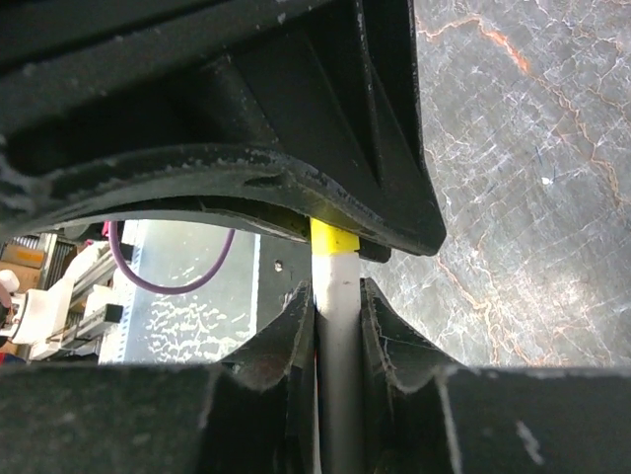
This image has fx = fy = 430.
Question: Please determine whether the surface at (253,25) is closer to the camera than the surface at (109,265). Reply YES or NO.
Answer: YES

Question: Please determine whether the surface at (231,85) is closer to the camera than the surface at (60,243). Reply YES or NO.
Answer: YES

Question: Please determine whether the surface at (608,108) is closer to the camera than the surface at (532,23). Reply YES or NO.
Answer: YES

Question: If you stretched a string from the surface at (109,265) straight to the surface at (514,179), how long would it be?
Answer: around 721 millimetres

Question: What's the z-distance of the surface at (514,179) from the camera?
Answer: around 252 millimetres

